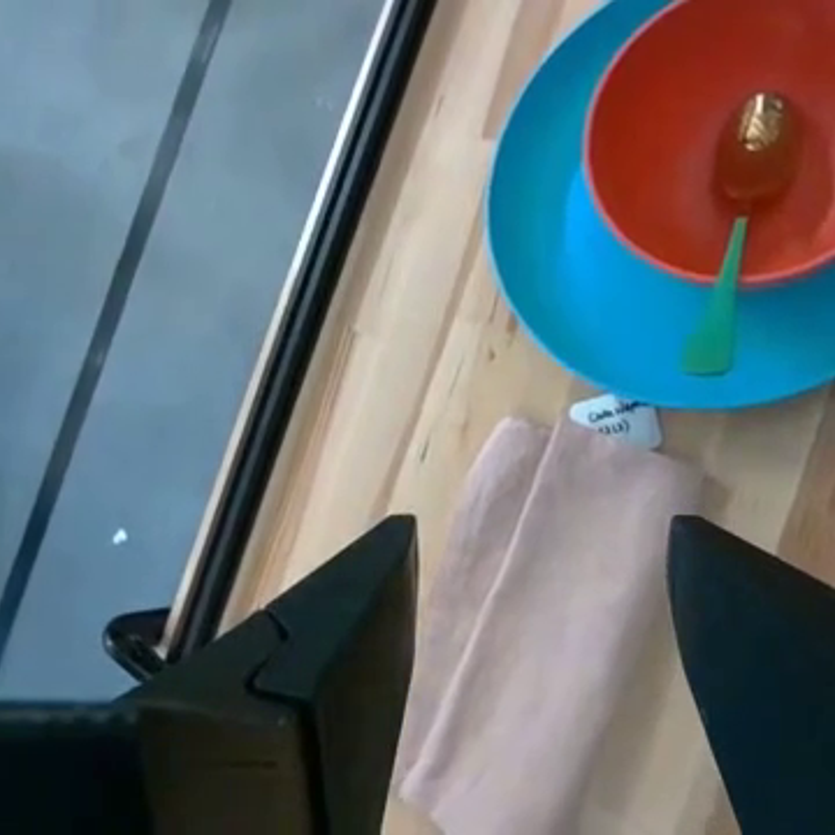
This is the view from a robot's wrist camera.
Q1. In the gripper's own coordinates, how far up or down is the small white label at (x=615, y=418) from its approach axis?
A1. 3.4 inches down.

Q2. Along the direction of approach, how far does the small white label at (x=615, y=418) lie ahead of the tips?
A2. Roughly 11.8 inches.

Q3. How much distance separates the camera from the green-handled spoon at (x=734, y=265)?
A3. Roughly 13.1 inches.

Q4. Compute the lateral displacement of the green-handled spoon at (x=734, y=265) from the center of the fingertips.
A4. 3.9 inches right.

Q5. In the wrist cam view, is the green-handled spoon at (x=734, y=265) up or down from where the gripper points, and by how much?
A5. 0.3 inches up.

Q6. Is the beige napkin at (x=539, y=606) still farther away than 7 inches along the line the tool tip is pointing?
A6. Yes.

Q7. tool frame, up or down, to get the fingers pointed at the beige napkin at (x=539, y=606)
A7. Down.

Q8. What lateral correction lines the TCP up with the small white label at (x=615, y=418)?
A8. 2.4 inches right.

